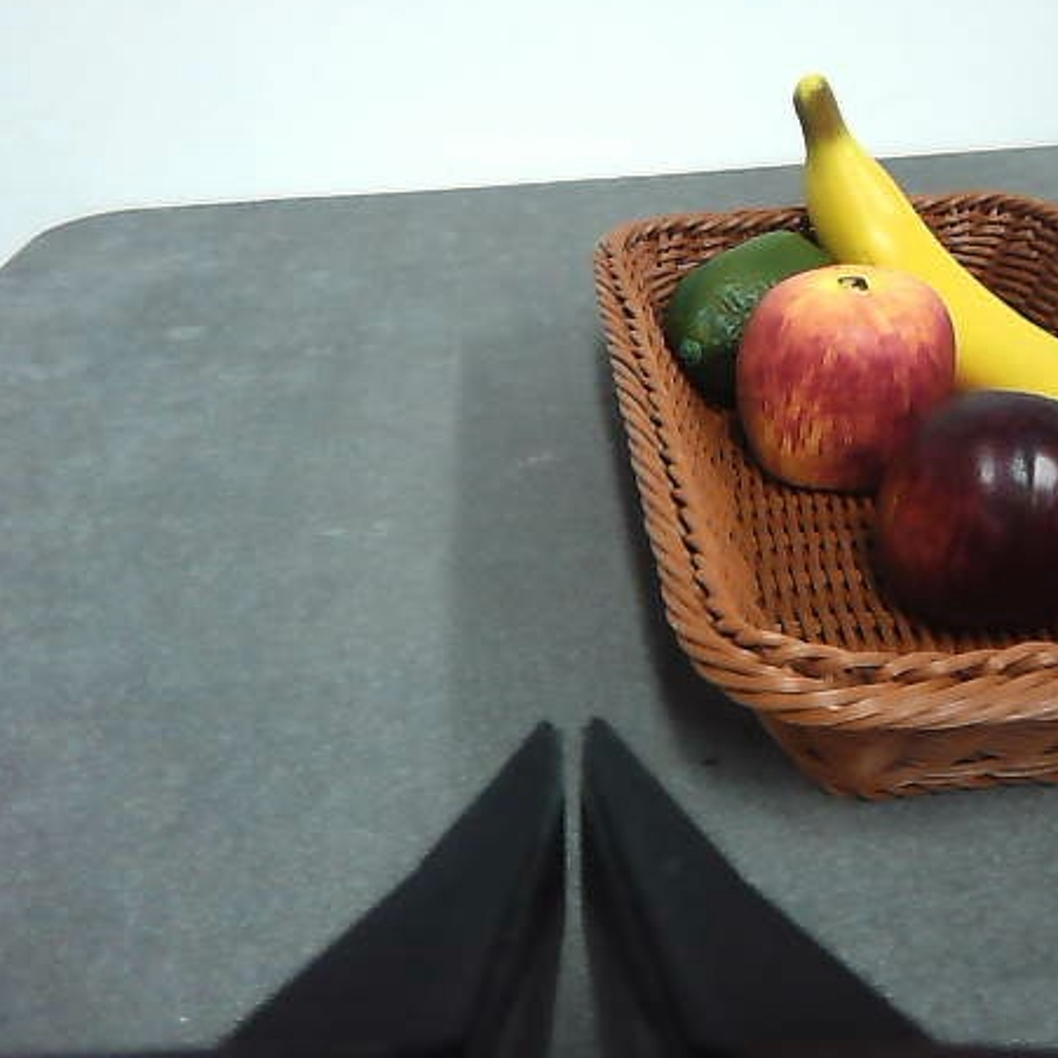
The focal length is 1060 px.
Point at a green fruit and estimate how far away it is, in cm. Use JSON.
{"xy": [733, 294], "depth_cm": 38.8}
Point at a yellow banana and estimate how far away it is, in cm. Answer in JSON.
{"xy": [991, 331], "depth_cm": 36.2}
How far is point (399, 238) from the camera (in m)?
0.631
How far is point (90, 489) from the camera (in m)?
0.400
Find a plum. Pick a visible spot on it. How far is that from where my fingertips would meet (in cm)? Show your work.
Where the fingertips would meet: at (582, 752), depth: about 12.3 cm
Plum: at (1002, 503), depth: about 26.6 cm
Ahead = object depth - fingertip depth = 26.6 - 12.3 = 14.3 cm
Right of the fingertips: about 10.6 cm
Down from the fingertips: about -2.8 cm
Straight-line distance = sqrt(ahead^2 + right^2 + down^2) = sqrt(14.3^2 + 10.6^2 + (-2.8)^2) = 18.0 cm
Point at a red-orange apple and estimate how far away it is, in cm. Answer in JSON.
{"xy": [843, 376], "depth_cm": 32.3}
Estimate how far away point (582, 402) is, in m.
0.445
